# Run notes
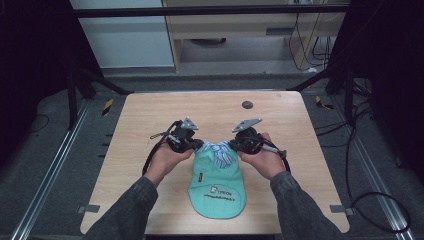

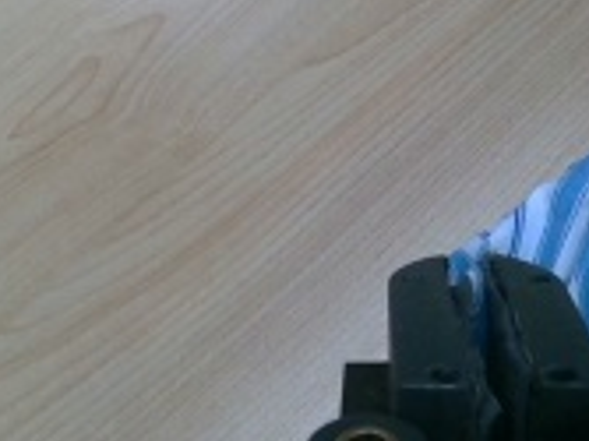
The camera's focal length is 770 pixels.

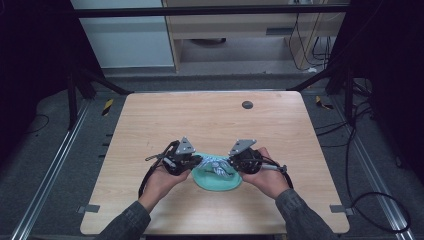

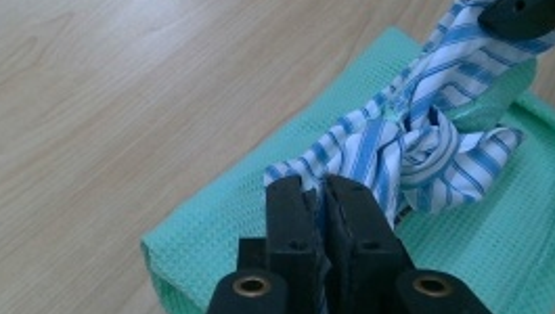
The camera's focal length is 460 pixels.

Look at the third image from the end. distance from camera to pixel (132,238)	221 mm
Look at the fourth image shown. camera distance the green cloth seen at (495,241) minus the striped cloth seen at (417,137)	32 mm
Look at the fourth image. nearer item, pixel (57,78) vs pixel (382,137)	pixel (382,137)
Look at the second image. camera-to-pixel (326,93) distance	238 mm
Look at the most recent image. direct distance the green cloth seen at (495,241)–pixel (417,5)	143 mm
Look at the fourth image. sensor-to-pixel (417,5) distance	260 mm
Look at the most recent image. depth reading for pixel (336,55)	242 mm
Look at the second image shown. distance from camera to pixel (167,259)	216 mm
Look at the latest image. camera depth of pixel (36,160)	213 mm
